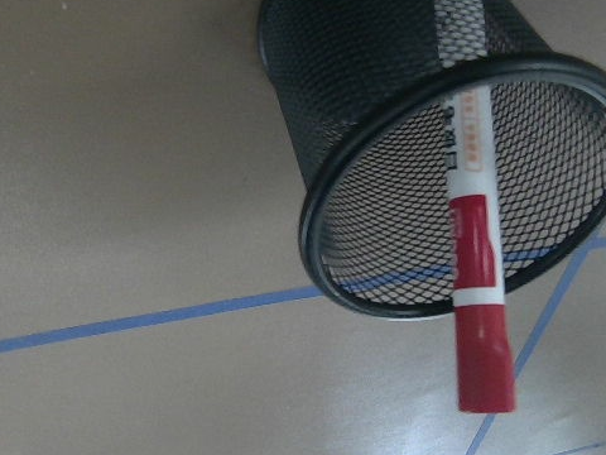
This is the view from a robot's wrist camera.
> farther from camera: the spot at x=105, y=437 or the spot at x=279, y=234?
the spot at x=105, y=437
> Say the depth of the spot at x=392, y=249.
206 mm
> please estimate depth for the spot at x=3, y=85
217 mm
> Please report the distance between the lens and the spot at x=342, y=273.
185 mm
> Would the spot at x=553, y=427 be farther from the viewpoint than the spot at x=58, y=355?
yes
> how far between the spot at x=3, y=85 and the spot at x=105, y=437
286 mm
